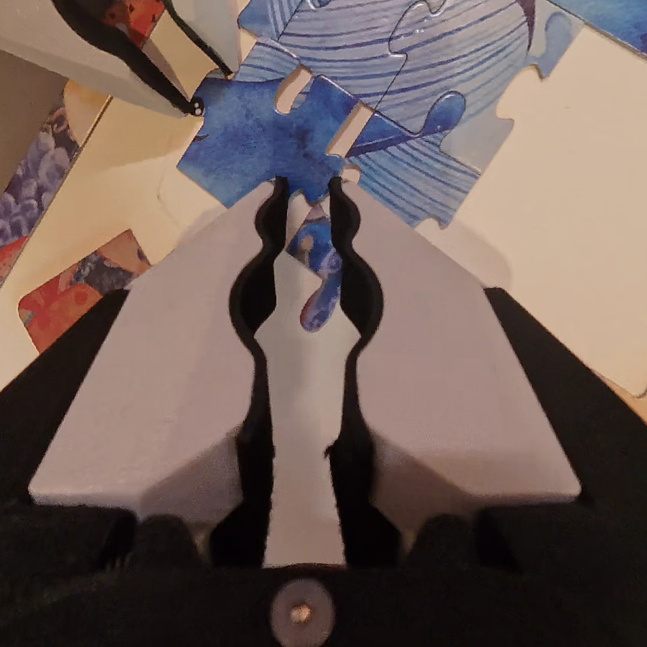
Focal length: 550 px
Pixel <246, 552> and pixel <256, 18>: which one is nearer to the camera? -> Pixel <256, 18>.
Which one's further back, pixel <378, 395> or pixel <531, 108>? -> Pixel <531, 108>.
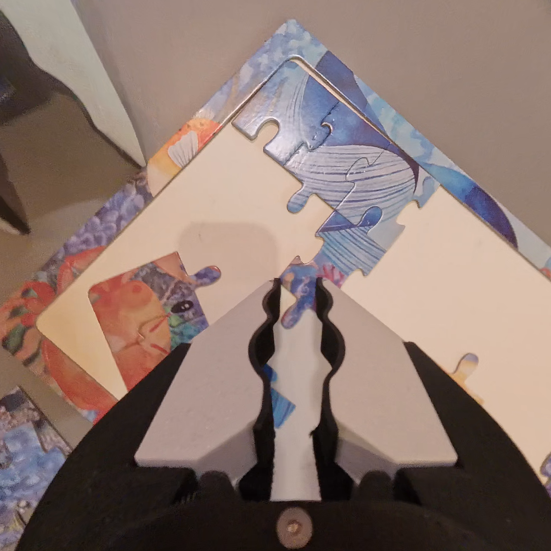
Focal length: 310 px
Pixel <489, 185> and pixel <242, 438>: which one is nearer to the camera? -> Pixel <242, 438>.
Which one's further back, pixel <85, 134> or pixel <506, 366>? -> Pixel <85, 134>.
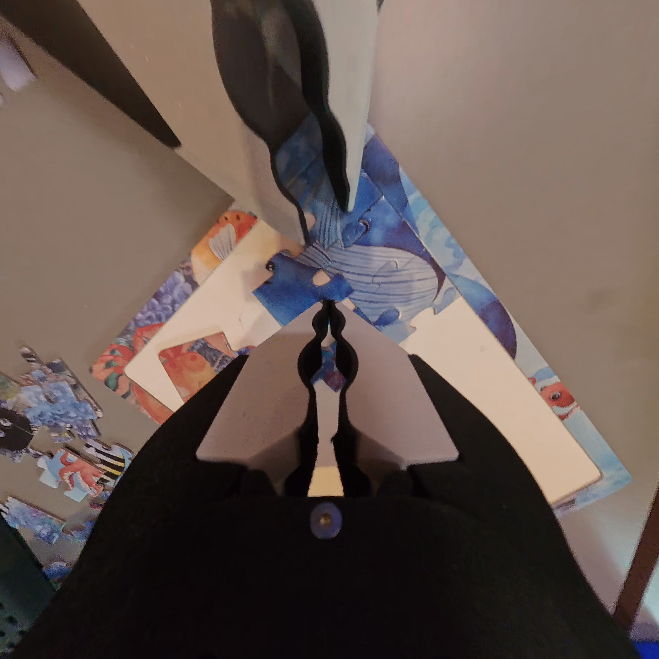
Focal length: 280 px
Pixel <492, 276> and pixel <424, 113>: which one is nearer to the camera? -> Pixel <424, 113>.
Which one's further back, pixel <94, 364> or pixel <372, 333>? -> Pixel <94, 364>.
